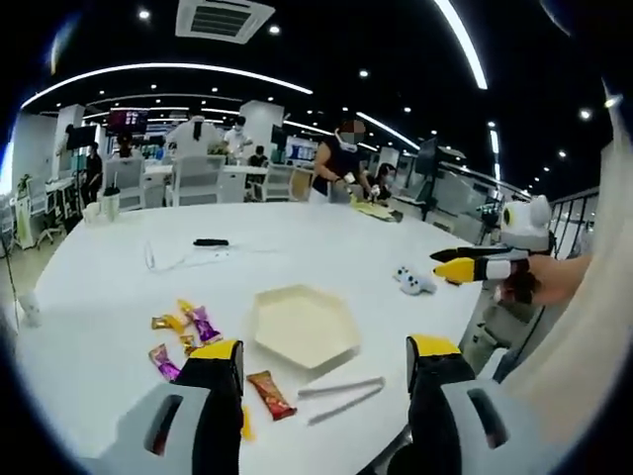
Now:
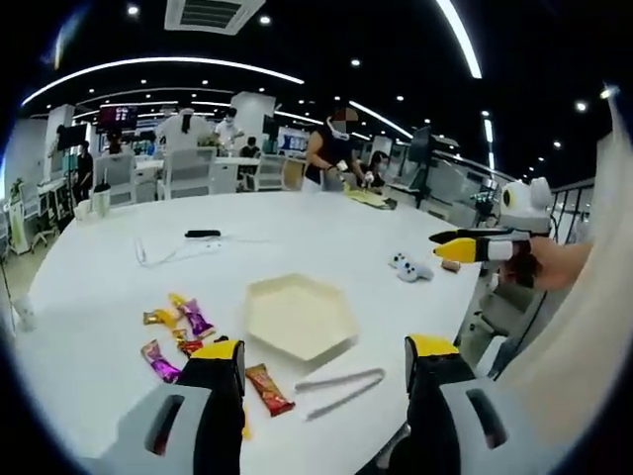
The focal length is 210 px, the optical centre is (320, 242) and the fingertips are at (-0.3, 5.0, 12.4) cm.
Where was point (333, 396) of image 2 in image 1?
[334, 403]
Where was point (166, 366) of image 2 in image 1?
[173, 370]
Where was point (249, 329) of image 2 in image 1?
[256, 337]
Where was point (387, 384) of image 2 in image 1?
[387, 393]
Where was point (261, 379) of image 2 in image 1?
[265, 385]
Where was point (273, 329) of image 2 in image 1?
[278, 337]
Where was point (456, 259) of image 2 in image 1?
[456, 278]
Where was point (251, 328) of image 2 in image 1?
[257, 336]
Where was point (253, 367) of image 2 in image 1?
[258, 374]
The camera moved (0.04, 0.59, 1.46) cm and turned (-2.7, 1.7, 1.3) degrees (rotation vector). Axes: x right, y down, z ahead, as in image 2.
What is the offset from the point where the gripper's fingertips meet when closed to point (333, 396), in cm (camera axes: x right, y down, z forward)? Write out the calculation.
Match in image 1: (334, 403)
Lens distortion: too large to triangulate
Depth ≈ 24.1 cm
Right of the camera ≈ 1.7 cm
Down from the camera ≈ 22.0 cm
Offset = (right, down, depth) − fingertips = (1.7, 22.0, 24.1) − (-0.3, 5.0, 12.4) = (2.0, 17.0, 11.7) cm
Between the fingers? no
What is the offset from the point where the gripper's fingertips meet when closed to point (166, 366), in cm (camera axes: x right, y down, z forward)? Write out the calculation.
Match in image 1: (173, 370)
Lens distortion: too large to triangulate
Depth ≈ 19.7 cm
Right of the camera ≈ -21.8 cm
Down from the camera ≈ 17.5 cm
Offset = (right, down, depth) − fingertips = (-21.8, 17.5, 19.7) − (-0.3, 5.0, 12.4) = (-21.5, 12.5, 7.3) cm
Between the fingers? no
